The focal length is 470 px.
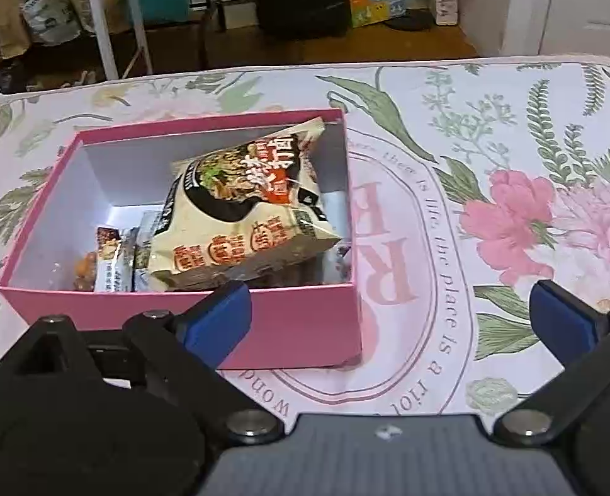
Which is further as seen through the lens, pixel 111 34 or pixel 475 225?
pixel 111 34

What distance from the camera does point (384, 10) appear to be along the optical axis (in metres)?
1.774

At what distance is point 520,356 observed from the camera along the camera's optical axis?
356 mm

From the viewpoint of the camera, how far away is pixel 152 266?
1.123ft

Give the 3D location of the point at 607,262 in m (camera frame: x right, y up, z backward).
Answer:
(0.297, -0.024, -0.399)

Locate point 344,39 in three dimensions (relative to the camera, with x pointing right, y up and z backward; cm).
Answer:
(13.9, 82.0, -173.2)

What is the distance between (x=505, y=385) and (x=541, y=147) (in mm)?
329

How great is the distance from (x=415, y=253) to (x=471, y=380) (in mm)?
140

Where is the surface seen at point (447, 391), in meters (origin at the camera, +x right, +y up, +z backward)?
(0.107, -0.115, -0.347)

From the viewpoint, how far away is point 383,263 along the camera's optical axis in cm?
43.8

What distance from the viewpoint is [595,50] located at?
1362 mm

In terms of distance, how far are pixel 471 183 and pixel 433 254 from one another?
0.113 m

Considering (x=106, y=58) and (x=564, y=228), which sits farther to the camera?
(x=106, y=58)

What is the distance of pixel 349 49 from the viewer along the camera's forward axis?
1666mm

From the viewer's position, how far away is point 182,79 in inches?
28.28

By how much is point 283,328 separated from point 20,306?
0.714 feet

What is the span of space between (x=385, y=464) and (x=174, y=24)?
5.986ft

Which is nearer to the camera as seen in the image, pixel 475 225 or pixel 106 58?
pixel 475 225

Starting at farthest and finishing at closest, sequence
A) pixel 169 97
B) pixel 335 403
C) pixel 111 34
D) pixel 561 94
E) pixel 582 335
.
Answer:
pixel 111 34
pixel 169 97
pixel 561 94
pixel 335 403
pixel 582 335

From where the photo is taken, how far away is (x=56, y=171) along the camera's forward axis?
1.353 feet

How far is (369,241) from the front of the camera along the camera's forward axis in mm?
460

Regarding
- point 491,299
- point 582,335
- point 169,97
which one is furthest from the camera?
point 169,97

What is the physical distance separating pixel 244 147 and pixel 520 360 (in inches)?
11.45
